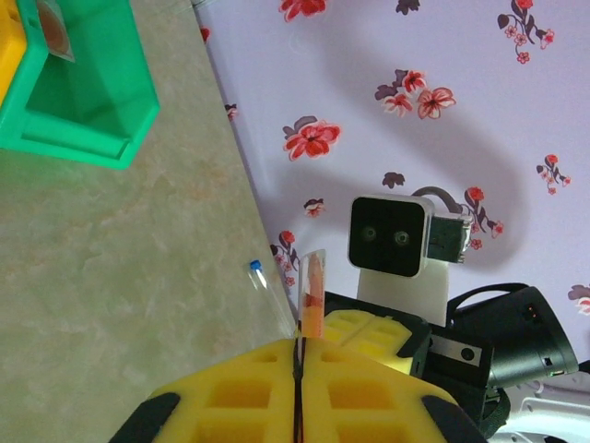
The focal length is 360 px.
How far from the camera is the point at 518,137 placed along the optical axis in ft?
2.134

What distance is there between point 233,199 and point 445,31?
0.494m

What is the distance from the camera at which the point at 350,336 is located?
5.94 inches

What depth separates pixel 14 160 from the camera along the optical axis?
262mm

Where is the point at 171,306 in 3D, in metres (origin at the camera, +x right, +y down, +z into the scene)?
(-0.128, 0.089, 0.376)

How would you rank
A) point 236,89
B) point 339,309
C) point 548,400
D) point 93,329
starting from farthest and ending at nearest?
1. point 236,89
2. point 548,400
3. point 93,329
4. point 339,309

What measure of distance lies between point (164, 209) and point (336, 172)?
1.305 ft

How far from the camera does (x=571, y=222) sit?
0.644m

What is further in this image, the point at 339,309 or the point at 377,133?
the point at 377,133

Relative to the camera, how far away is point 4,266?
23.3 cm

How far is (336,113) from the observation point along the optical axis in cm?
71.9

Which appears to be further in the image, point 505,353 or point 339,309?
point 505,353

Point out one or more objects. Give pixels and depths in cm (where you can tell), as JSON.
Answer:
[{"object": "small blue-capped tube", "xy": [262, 281], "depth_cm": 60.9}, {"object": "card", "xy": [312, 288]}]

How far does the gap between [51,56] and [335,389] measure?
37.6cm

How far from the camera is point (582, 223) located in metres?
0.640

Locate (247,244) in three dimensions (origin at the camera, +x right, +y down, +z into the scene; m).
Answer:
(-0.080, 0.038, 0.609)

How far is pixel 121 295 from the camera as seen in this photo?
31.7cm

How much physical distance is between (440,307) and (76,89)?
0.356 metres
